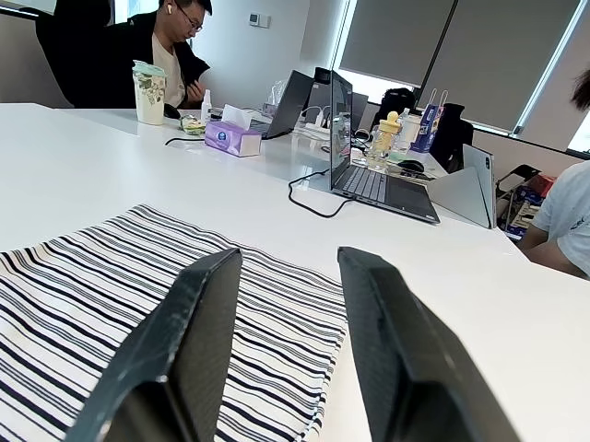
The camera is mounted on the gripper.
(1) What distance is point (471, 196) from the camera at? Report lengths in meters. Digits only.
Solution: 0.71
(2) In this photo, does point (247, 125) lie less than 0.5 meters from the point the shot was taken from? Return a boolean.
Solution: false
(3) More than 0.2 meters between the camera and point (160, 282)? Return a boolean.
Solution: true
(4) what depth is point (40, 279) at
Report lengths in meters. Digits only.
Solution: 0.25
